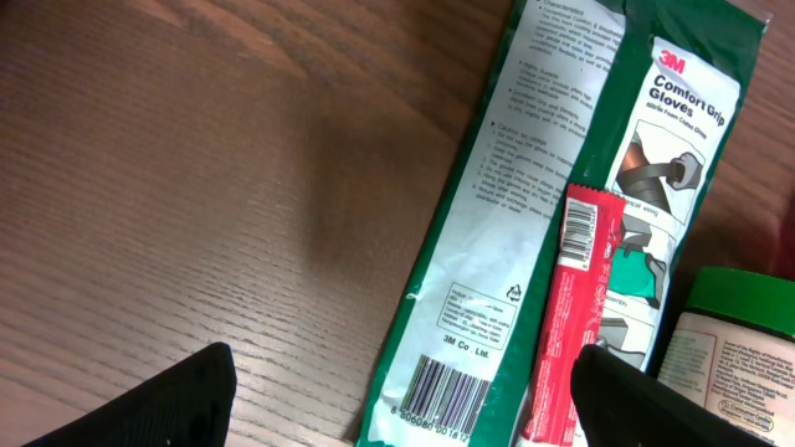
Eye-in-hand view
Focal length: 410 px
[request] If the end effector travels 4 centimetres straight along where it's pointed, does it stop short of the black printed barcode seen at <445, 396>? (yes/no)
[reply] yes
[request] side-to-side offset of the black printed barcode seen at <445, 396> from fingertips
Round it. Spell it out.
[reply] two centimetres to the right
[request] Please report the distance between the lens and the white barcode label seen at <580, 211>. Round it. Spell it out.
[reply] nineteen centimetres
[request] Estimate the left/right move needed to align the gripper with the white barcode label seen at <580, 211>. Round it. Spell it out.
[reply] nine centimetres to the right
